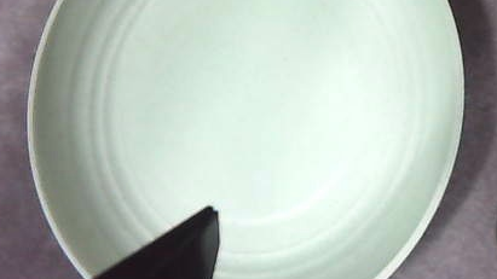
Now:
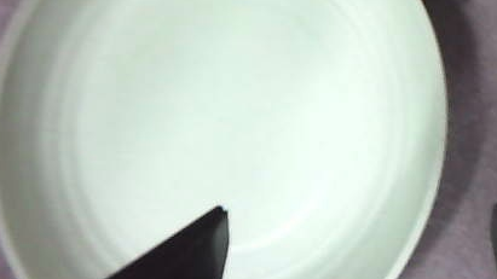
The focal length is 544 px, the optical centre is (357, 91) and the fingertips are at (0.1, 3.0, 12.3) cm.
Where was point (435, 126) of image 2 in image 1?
[452, 107]
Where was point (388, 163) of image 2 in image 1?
[407, 143]
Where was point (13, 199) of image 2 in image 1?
[55, 170]
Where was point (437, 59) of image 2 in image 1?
[455, 43]
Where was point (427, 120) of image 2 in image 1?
[445, 101]
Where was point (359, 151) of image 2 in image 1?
[379, 132]
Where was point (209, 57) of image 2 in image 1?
[237, 40]
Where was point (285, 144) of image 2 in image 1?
[308, 123]
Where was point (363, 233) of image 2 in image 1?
[382, 208]
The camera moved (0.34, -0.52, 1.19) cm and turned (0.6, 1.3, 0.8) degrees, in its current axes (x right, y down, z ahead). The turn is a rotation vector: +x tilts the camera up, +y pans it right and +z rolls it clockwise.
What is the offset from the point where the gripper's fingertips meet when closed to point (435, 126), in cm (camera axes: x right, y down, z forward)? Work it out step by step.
In image 1: (452, 107)
Lens distortion: small
With the camera's turn undone = (452, 107) rotated by (-0.6, -1.3, -0.8) degrees = (440, 111)
Disparity in y = 111 − 126 = -15 px
Pixels from centre = 111 − 91 = 20 px
Depth = (focal length × move down − pixels from centre × move ahead) / disparity = (544 × (-0.52) − 20 × 1.19) / (-15) = (-282.88 − 23.8) / (-15) = -306.68 / (-15) = 20.4 cm
Right of the camera = (x − centre x) × depth / focal length = (435 − 357) × 20.4 / 544 = 2.9 cm
Down from the camera = (y − centre y) × depth / focal length = (126 − 91) × 20.4 / 544 = 1.3 cm
From the fingertips = (right, down, depth) − fingertips = (2.9, 1.3, 20.4) − (0.1, 3.0, 12.3) = (2.8, -1.7, 8.1) cm
If I closed now, would that point be between the fingertips? no
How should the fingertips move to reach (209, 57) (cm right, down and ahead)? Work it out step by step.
In image 1: (237, 40)
Lens distortion: small
With the camera's turn undone = (237, 40) rotated by (-0.6, -1.3, -0.8) degrees = (223, 47)
Disparity in x = 223 − 209 = 14 px
Pixels from centre = 223 − 357 = -134 px
Depth = (focal length × move right − pixels from centre × move ahead) / disparity = (544 × 0.34 − (-134) × 1.19) / 14 = (184.96 − (-159.46)) / 14 = 344.42 / 14 = 24.6 cm
Right of the camera = (x − centre x) × depth / focal length = (209 − 357) × 24.6 / 544 = -6.7 cm
Down from the camera = (y − centre y) × depth / focal length = (57 − 91) × 24.6 / 544 = -1.5 cm
From the fingertips = (right, down, depth) − fingertips = (-6.7, -1.5, 24.6) − (0.1, 3.0, 12.3) = (-6.8, -4.5, 12.3) cm
If I closed now, would that point be between the fingertips? no
